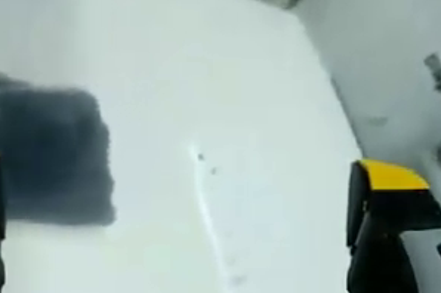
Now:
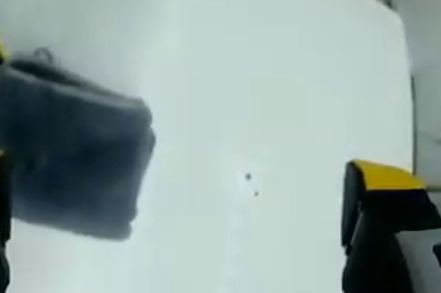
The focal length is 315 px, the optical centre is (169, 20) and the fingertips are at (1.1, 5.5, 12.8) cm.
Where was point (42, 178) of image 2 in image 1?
[21, 179]
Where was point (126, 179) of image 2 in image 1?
[99, 172]
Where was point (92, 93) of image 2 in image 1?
[51, 93]
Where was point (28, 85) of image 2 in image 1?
out of view
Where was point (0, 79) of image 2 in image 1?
out of view
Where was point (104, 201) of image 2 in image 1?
[83, 195]
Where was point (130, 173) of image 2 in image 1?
[101, 166]
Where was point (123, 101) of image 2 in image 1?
[81, 98]
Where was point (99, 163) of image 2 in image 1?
[72, 159]
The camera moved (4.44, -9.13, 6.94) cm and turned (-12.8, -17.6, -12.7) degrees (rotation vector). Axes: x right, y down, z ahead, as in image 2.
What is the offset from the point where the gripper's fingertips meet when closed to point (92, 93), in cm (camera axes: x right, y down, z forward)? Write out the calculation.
In image 1: (51, 93)
Lens distortion: noticeable, but triangulation still works here
Without the rotation = (51, 93) rotated by (12.8, 17.6, 12.7) degrees = (149, 4)
Shift in y = 4 − 93 = -89 px
Pixels from centre = 4 − 20 = -16 px
Depth = (focal length × move down − pixels from centre × move ahead) / shift = (315 × (-9.13) − (-16) × 6.94) / (-89) = (-2875.95 − (-111.04)) / (-89) = -2764.91 / (-89) = 31.1 cm
Right of the camera ≈ -7.9 cm
Down from the camera ≈ 7.6 cm
From the fingertips = (right, down, depth) − fingertips = (-7.9, 7.6, 31.1) − (1.1, 5.5, 12.8) = (-9.0, 2.1, 18.3) cm
Is that point where the fingertips would close? no
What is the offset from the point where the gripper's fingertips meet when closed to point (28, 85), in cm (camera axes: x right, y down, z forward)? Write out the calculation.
In image 1: out of view, so can't triangulate
Estimated depth ≈ 30.1 cm
Right of the camera ≈ -14.7 cm
Down from the camera ≈ 6.8 cm
From the fingertips = (right, down, depth) − fingertips = (-14.7, 6.8, 30.1) − (1.1, 5.5, 12.8) = (-15.8, 1.3, 17.3) cm
Is that point where the fingertips would close? no
